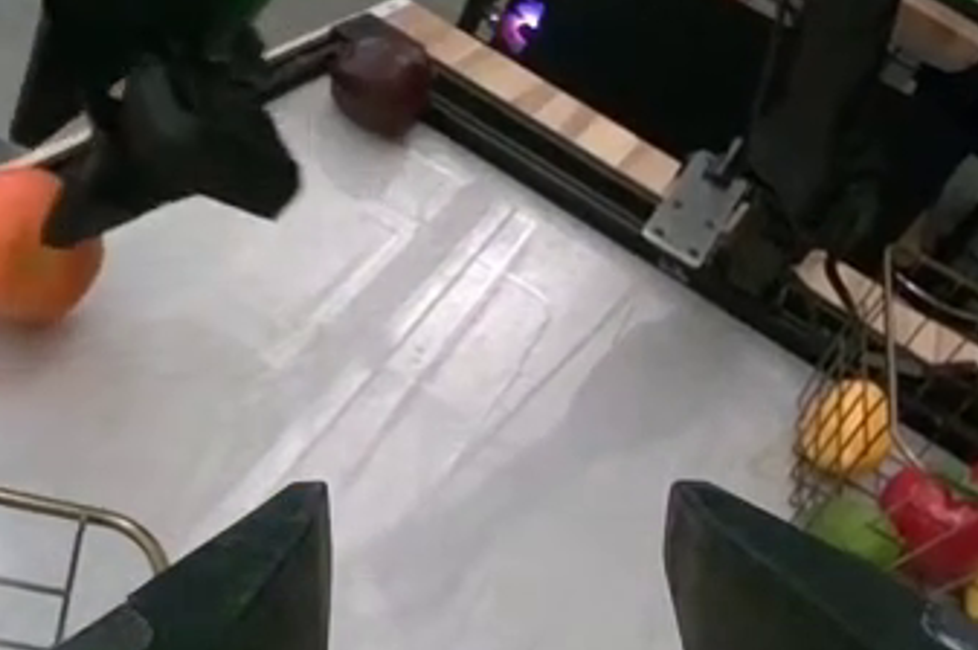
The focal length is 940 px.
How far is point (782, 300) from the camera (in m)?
0.706
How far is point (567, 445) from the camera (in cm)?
54.1
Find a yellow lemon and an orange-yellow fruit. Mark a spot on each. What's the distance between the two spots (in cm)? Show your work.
Yellow lemon: at (845, 428), depth: about 58.7 cm
Orange-yellow fruit: at (18, 280), depth: about 42.0 cm
Difference across the image: about 45.4 cm
Depth difference = 58.7 - 42.0 = 16.7 cm
Distance = sqrt(difference across the image^2 + depth difference^2) = sqrt(45.4^2 + 16.7^2) = 48.4 cm
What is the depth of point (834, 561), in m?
0.082
